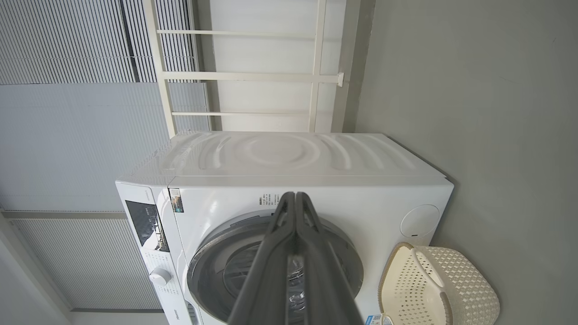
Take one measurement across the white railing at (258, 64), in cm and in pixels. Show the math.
Physical span ≈ 77.2 cm
Endpoints: (155, 68), (320, 62)
Span in the image = √((320 - 155)² + (68 - 62)²) = 165 px
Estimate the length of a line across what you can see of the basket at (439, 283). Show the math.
Physical span ≈ 25.7 cm
Endpoints: (379, 283), (488, 283)
Span in the image = 488 - 379 = 109 px
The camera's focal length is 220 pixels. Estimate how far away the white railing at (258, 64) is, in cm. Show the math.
Distance = focal length × physical span / span in the image = 220 × 77.2 / 165 = 102.9 cm
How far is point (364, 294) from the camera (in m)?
0.644
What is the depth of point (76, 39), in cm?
109.2
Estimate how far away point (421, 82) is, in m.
0.657
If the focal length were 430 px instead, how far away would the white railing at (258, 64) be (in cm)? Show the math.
Distance = focal length × physical span / span in the image = 430 × 77.2 / 165 = 201.2 cm
